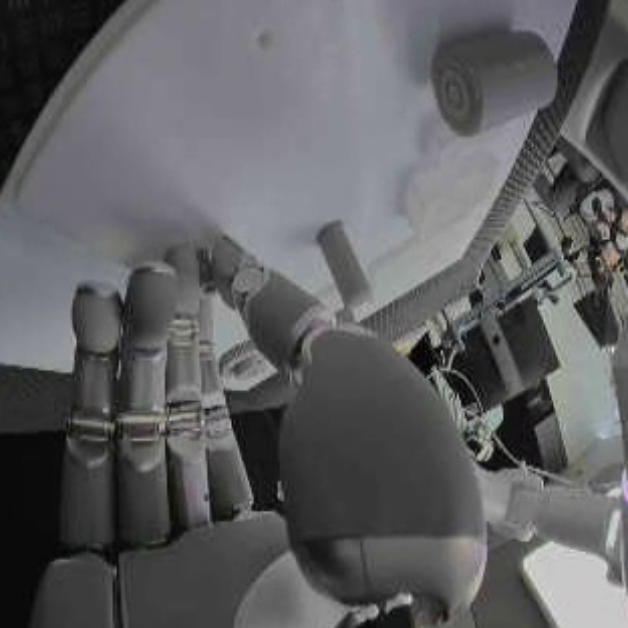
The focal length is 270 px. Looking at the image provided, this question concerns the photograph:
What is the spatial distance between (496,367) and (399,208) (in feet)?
4.399

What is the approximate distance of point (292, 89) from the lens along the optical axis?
76 mm

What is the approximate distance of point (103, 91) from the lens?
4.5 centimetres

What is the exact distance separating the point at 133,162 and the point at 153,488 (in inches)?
3.22

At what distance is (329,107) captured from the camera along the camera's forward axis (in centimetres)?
8.8

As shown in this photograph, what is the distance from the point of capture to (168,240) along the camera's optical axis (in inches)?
3.82

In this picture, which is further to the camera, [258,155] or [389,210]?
[389,210]

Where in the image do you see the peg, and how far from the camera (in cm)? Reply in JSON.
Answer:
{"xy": [343, 266], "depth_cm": 13.9}

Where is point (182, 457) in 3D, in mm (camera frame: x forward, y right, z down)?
(80, -45, 40)

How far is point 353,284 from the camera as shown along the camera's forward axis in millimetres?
137

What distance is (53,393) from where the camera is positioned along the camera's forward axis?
139mm

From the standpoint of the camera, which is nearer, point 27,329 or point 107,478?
point 107,478

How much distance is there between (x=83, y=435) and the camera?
59 mm

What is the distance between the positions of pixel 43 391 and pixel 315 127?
225 millimetres

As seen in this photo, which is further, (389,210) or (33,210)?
(389,210)

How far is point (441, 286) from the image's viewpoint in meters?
0.499

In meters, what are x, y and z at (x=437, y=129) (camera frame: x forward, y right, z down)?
(0.141, 0.074, -0.085)

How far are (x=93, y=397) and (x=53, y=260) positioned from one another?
0.188 feet
